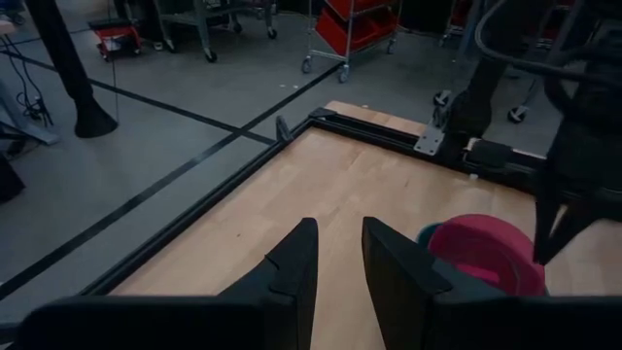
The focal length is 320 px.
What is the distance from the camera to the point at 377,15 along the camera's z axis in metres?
3.391

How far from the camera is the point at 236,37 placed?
13.830 ft

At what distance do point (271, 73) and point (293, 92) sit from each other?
541 mm

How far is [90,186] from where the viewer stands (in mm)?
1788

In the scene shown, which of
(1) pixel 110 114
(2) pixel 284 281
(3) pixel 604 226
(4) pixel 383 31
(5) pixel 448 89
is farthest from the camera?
(4) pixel 383 31

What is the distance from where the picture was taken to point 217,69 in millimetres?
3268

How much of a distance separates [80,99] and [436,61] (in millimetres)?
3501

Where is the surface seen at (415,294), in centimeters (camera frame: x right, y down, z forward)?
(2.1, 2.4, 6.5)

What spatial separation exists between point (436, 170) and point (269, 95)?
2.312m

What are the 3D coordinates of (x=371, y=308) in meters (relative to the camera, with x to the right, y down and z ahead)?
(0.085, 0.189, 0.455)

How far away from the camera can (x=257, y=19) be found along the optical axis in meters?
4.991

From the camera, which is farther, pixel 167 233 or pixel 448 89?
pixel 448 89

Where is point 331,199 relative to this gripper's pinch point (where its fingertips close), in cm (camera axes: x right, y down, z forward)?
(2.7, 2.4, 53.1)

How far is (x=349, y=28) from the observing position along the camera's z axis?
2956mm

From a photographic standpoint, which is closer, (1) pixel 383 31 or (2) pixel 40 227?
(2) pixel 40 227

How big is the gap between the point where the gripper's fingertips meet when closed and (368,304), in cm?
39.3

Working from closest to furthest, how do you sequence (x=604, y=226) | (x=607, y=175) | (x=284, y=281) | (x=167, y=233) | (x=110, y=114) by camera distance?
(x=284, y=281) → (x=607, y=175) → (x=167, y=233) → (x=604, y=226) → (x=110, y=114)

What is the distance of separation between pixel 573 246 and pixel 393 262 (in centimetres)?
66.8

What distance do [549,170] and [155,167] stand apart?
80.41 inches

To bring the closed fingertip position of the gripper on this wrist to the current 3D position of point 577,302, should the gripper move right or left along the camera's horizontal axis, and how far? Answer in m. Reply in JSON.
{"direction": "right", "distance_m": 0.020}

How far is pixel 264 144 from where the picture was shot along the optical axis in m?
2.183

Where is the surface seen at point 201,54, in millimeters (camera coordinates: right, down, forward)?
(-1285, -1421, 3602)

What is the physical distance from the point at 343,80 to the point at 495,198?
8.734ft

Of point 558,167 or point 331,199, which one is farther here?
point 331,199

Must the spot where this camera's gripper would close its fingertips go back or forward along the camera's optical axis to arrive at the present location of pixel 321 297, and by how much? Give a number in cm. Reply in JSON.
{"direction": "forward", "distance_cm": 35.7}

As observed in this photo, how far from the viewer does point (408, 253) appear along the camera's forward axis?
7.7 centimetres

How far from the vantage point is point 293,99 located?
2758 mm
